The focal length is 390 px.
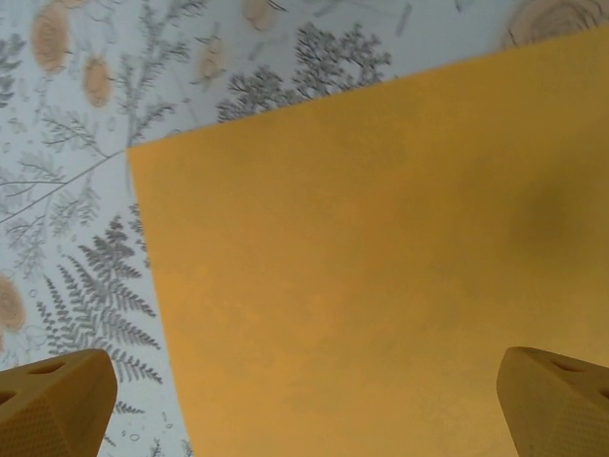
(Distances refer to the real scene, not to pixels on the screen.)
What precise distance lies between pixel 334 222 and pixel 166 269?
3.58 inches

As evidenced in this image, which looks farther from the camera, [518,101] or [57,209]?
[57,209]

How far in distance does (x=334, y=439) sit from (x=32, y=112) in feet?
0.74

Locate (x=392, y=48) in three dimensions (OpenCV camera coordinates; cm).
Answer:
(2.8, -5.7, 12.2)

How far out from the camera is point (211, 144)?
0.524 feet

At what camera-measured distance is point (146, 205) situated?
18.4 cm

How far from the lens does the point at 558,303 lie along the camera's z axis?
0.380 ft

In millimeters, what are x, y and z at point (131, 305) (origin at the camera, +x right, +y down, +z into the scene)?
(-90, 40, 202)

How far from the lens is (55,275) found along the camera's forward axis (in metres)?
0.23

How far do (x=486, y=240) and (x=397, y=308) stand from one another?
0.04 metres

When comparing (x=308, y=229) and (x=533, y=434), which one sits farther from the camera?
(x=308, y=229)

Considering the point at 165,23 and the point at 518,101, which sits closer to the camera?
the point at 518,101

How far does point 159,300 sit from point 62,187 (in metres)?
0.08

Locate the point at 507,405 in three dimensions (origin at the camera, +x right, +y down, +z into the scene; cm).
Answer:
(4.8, 4.2, 9.2)

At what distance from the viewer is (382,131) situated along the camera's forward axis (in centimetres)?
12.9

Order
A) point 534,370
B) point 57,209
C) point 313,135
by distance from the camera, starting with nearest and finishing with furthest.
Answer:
1. point 534,370
2. point 313,135
3. point 57,209

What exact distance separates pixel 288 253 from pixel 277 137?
45 mm

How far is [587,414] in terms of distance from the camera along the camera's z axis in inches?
2.63

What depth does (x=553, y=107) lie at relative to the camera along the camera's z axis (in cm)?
10.7

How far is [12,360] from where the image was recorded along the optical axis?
271 mm

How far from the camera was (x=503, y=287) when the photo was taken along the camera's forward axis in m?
0.12

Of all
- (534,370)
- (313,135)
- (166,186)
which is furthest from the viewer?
(166,186)

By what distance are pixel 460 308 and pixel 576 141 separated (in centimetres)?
6.0
